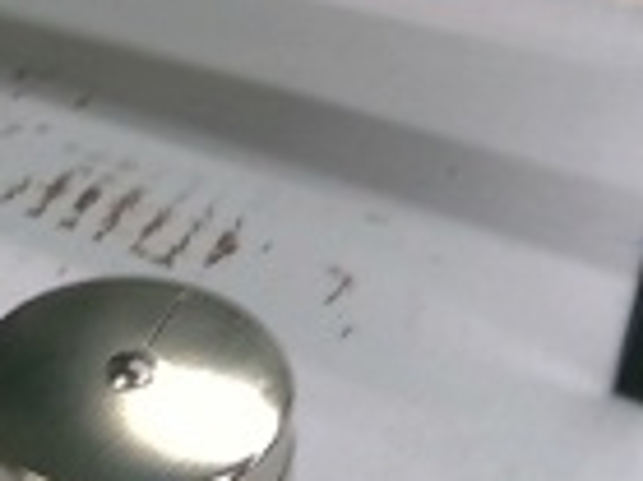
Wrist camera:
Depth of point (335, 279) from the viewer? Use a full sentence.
Point (335, 279) lies at roughly 27.3 centimetres from the camera.
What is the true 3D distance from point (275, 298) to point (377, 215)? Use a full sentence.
The distance separating point (275, 298) and point (377, 215) is roughly 5.1 centimetres.
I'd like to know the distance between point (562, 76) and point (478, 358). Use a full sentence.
Between point (562, 76) and point (478, 358), the distance is 17.0 centimetres.
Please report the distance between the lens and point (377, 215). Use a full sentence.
From the lens, point (377, 215) is about 30.0 centimetres away.
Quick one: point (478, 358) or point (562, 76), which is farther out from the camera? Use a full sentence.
Checking point (562, 76) against point (478, 358), the farther from the camera turns out to be point (562, 76).
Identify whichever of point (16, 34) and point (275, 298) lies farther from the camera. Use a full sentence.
As for point (16, 34) and point (275, 298), the farther away is point (16, 34).
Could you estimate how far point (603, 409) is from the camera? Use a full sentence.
The estimated depth of point (603, 409) from the camera is 24.5 centimetres.
